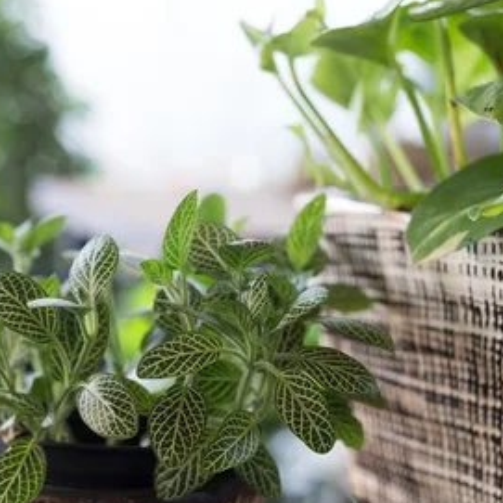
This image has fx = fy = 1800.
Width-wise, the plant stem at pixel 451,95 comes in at 0.4 cm.
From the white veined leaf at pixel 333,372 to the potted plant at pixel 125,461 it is 9.2 cm.
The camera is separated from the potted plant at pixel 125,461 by 72.8 cm.
